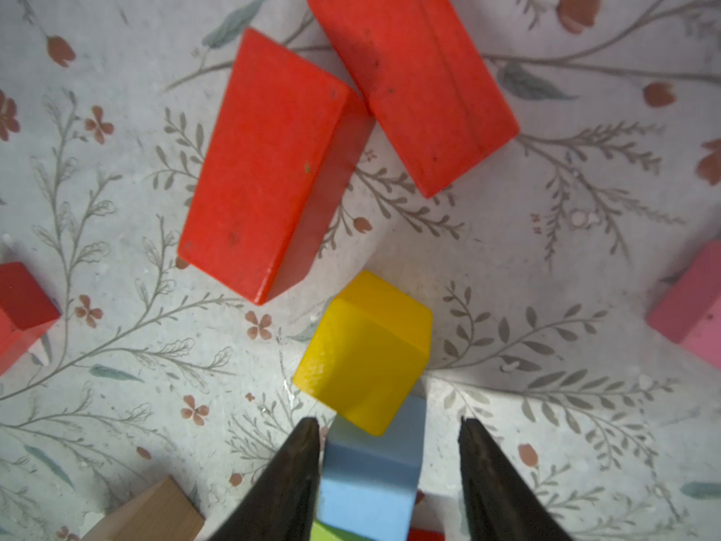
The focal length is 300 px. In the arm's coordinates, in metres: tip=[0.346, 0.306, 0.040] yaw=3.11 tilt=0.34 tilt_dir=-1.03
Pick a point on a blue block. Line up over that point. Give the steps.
Blue block: at (370, 474)
Spot straight below the gripper: (391, 437)
Offset right in the picture ≈ -0.006 m
Offset up in the picture ≈ -0.006 m
Picture right, in the arm's axes = (cos(yaw), sin(yaw)) = (cos(3.11), sin(3.11)) = (-1.000, 0.032)
Picture up, in the arm's axes = (-sin(yaw), cos(yaw)) = (-0.032, -1.000)
Move = offset right × picture right + offset up × picture up = -0.006 × (-1.000, 0.032) + (-0.006) × (-0.032, -1.000) = (0.006, 0.006) m
New position = tip + move = (0.346, 0.306) + (0.006, 0.006) = (0.352, 0.312) m
Length of the move = √(0.006² + 0.006²) = 0.008 m
Lined up already (within 0.02 m)? 0.008 < 0.02, so yes
